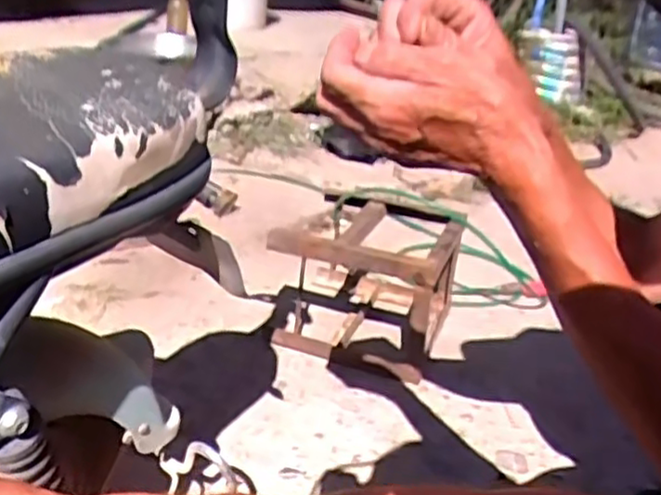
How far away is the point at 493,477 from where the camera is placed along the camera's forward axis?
3.294 feet

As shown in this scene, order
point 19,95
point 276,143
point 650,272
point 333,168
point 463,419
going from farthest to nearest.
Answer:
point 276,143 > point 333,168 > point 463,419 > point 650,272 > point 19,95

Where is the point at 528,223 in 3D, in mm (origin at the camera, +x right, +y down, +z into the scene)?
(113, -14, 400)

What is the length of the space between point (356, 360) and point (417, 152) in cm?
77.9

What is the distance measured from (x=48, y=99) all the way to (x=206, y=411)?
2.373 ft

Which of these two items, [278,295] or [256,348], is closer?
[256,348]

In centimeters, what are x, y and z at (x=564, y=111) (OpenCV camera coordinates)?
(80.2, -46.5, 239.6)

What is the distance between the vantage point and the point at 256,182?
6.212 ft

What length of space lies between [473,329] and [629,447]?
0.388m

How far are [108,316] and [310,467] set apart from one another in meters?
0.535

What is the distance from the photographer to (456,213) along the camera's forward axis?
1263 mm

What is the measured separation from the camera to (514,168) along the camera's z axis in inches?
15.42

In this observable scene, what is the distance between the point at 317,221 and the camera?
1.731m

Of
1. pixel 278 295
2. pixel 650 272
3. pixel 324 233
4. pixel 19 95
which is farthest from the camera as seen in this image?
pixel 324 233

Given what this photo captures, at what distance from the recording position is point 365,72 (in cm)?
40.8

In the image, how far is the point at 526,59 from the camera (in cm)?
233.1

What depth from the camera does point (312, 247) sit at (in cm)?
113.8

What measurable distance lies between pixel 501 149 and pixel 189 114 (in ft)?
0.690

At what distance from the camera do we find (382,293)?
1.376 metres

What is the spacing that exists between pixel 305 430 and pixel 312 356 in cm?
19.5

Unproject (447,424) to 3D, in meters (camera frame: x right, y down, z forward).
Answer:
(0.180, 0.274, 1.083)

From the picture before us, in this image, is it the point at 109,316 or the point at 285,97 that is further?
the point at 285,97

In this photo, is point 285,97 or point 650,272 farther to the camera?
point 285,97
